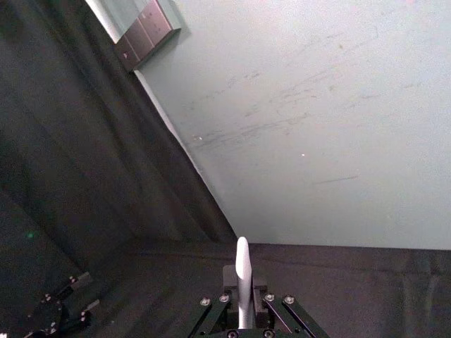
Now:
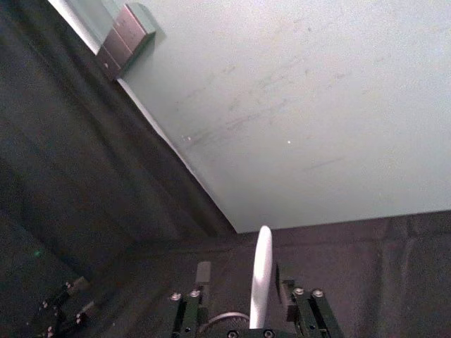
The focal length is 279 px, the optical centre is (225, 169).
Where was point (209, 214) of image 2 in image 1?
[211, 216]
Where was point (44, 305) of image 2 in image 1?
[47, 299]
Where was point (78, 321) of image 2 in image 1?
[83, 319]
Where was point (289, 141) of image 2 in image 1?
[303, 154]
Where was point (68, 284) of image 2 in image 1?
[72, 278]
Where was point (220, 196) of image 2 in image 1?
[224, 200]
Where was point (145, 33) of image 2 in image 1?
[171, 29]
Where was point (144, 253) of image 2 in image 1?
[143, 250]
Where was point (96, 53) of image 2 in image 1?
[116, 42]
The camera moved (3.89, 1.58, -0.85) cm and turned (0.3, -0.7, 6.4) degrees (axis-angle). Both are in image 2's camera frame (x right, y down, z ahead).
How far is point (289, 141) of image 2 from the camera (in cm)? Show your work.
In image 1: (303, 154)
Lens distortion: small
Corrected for the turn = (303, 154) rotated by (-0.3, 0.7, -6.4) degrees = (305, 147)
Disparity in x = 305 − 289 = 16 px
Pixels from centre = 305 − 225 = 80 px
Depth = (focal length × move right − pixels from centre × move ahead) ÷ disparity = (279 × 3.89 − 80 × (-0.85)) ÷ 16 = (1085.31 − (-68)) ÷ 16 = 1153.31 ÷ 16 = 72.1 cm
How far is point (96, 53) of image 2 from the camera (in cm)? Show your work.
In image 1: (116, 42)
Lens distortion: small
Corrected for the turn = (116, 42) rotated by (-0.3, 0.7, -6.4) degrees = (107, 57)
Disparity in x = 107 − 96 = 11 px
Pixels from centre = 107 − 225 = -118 px
Depth = (focal length × move right − pixels from centre × move ahead) ÷ disparity = (279 × 3.89 − (-118) × (-0.85)) ÷ 11 = (1085.31 − 100.3) ÷ 11 = 985.01 ÷ 11 = 89.5 cm
